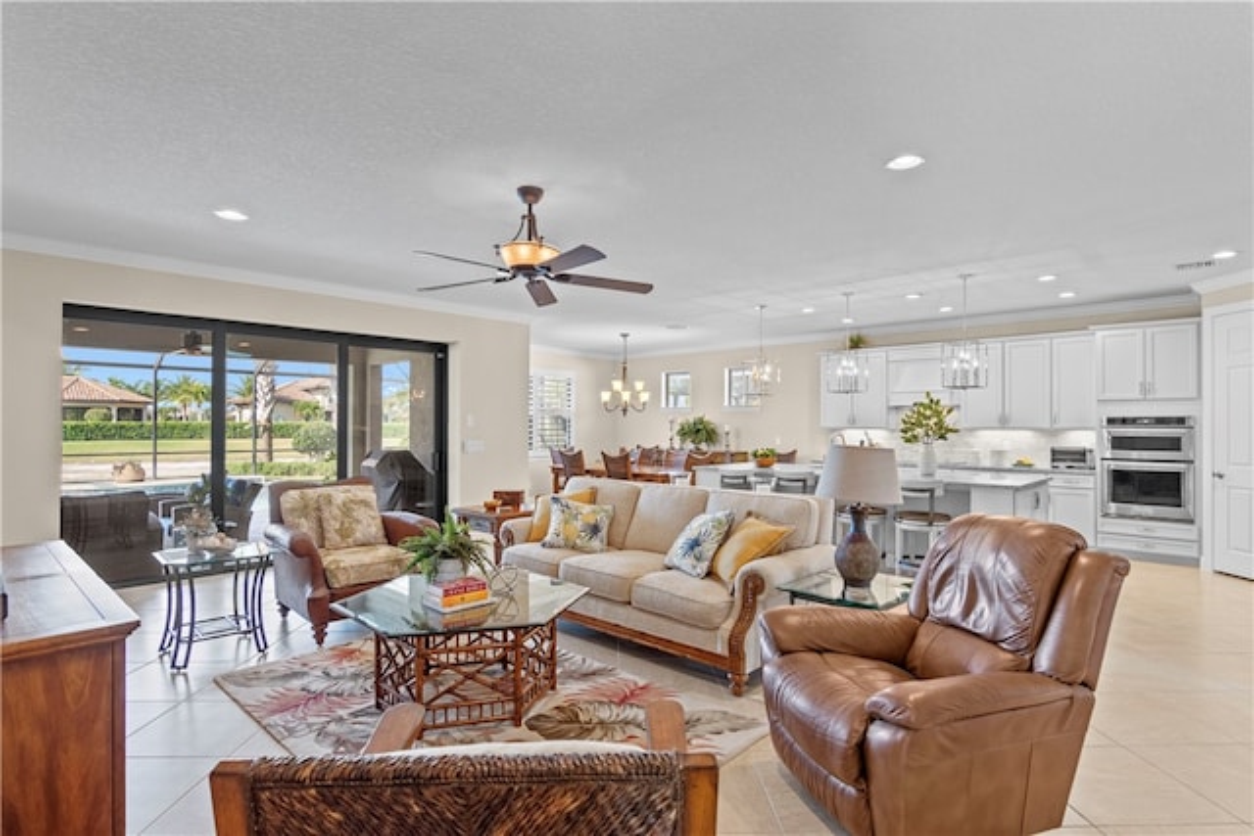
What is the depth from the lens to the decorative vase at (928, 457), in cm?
559.6
